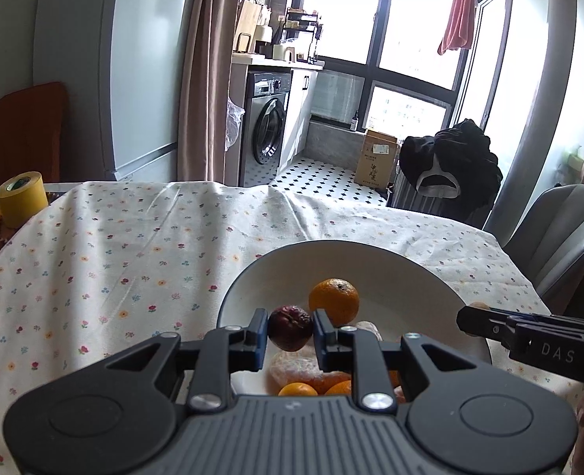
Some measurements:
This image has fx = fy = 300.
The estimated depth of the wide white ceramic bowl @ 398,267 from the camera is 258 mm.
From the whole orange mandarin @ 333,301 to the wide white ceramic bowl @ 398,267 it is 84 mm.
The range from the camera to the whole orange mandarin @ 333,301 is 211 mm.
